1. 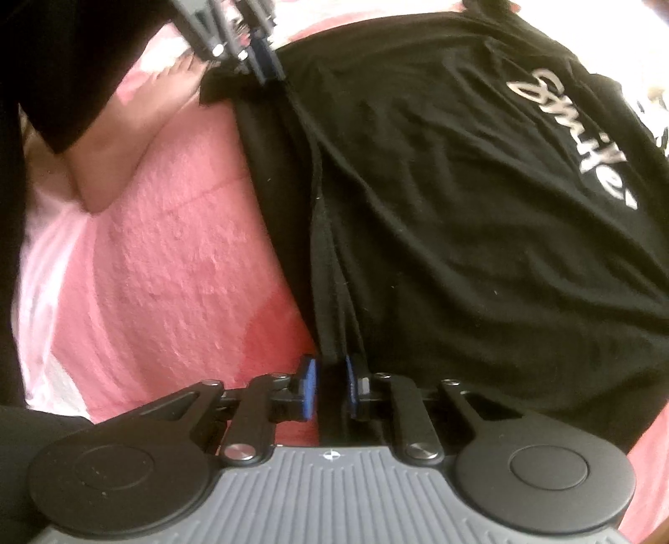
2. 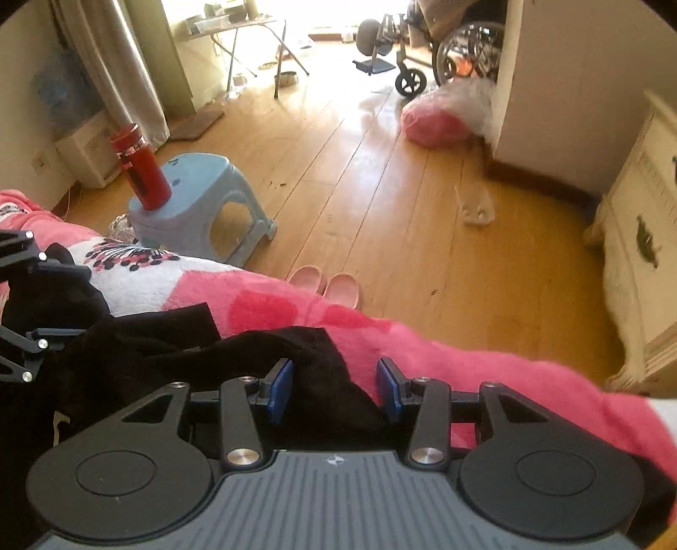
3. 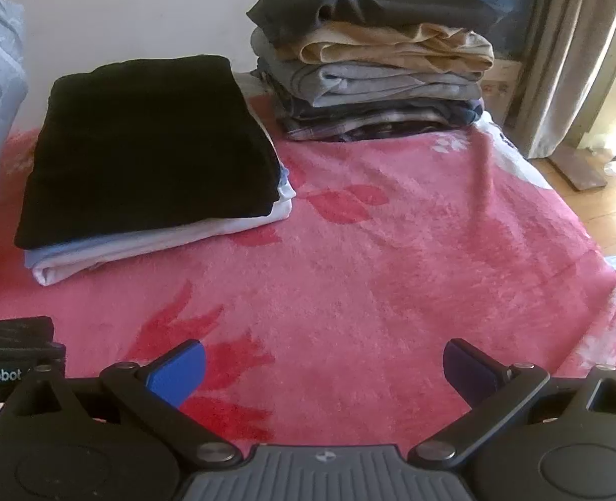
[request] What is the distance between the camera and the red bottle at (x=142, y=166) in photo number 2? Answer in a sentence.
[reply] I'd say 51.2 centimetres.
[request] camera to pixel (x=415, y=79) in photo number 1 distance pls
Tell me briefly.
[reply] Close to 22.2 centimetres.
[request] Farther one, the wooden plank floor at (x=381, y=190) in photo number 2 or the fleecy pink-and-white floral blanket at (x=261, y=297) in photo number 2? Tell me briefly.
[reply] The wooden plank floor, I'd say.
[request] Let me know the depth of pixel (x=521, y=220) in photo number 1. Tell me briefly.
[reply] 17.1 centimetres, roughly.
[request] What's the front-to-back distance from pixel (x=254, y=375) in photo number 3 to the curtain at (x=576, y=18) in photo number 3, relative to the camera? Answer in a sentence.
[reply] The curtain at (x=576, y=18) in photo number 3 is farther by 49.4 centimetres.
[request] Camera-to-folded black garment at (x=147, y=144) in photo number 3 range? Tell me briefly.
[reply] Roughly 31.0 centimetres.
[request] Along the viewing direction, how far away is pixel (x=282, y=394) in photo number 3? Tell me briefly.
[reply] Around 25.3 centimetres.
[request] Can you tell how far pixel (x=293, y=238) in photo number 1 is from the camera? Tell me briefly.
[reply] About 18.5 centimetres from the camera.
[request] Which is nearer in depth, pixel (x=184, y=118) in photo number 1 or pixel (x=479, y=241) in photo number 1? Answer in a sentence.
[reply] Pixel (x=479, y=241) in photo number 1 is the nearer one.
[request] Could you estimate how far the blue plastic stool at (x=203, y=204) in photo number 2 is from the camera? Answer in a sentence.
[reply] It's 61.6 centimetres away.
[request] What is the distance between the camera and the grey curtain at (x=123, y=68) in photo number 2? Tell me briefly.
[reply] Depth: 83.9 centimetres.
